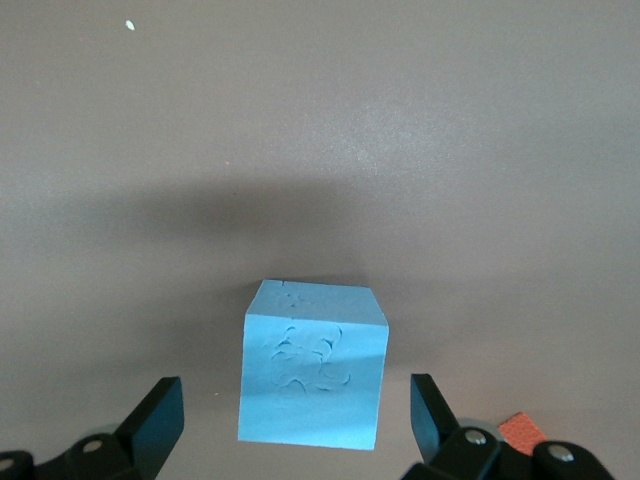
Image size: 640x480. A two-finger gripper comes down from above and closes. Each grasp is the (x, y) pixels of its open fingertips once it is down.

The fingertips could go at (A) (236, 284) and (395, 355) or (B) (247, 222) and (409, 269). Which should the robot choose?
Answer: A

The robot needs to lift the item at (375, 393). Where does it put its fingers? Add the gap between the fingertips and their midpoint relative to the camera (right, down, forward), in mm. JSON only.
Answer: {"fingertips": [[228, 347], [391, 359]], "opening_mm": 82, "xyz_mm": [-6, 56, 195]}

